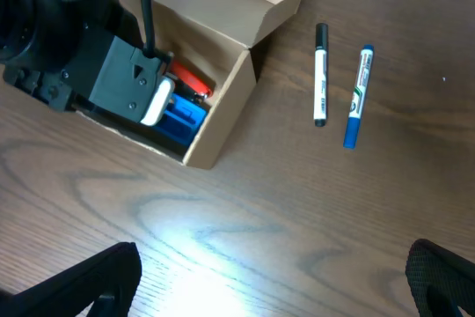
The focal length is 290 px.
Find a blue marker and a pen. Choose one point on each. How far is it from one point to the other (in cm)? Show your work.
Blue marker: pixel (367, 53), depth ≈ 37.2 cm
Pen: pixel (320, 96), depth ≈ 36.6 cm
Gap in the image plane ≈ 8.5 cm
Depth gap = 37.2 − 36.6 = 0.6 cm
Total distance = √(gap in the image plane² + depth gap²) = √(8.5² + 0.6²) = 8.5 cm
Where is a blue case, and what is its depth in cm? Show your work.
Pixel: (179, 123)
Opposite edges: (171, 137), (191, 102)
Span in pixels = √((191 − 171)² + (137 − 102)²) = 40 px
Actual span ≈ 5.1 cm
Distance from the camera = focal length × actual span / span in pixels = 290 × 5.1 / 40 = 37.0 cm
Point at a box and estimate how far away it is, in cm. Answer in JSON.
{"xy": [208, 30], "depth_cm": 29.3}
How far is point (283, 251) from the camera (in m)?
0.36
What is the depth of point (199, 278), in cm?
36.4
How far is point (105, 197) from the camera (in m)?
0.38
